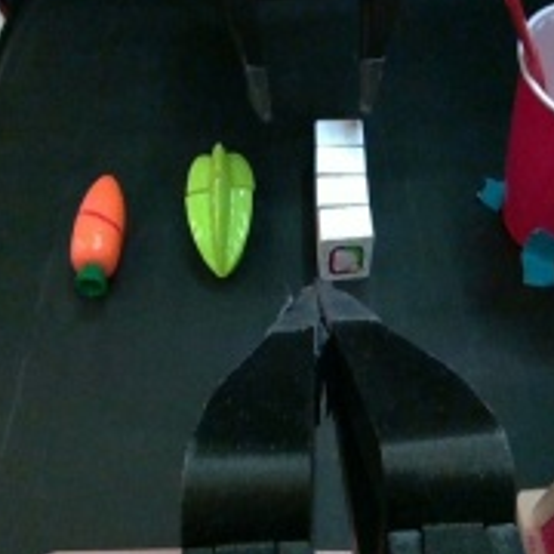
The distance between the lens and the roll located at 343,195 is 13 in.
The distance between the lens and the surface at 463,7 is 19 in.
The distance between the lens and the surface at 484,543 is 3 in.
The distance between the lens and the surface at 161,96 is 18 in.
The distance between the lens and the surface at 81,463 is 12 in.
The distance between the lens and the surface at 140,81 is 18 in.
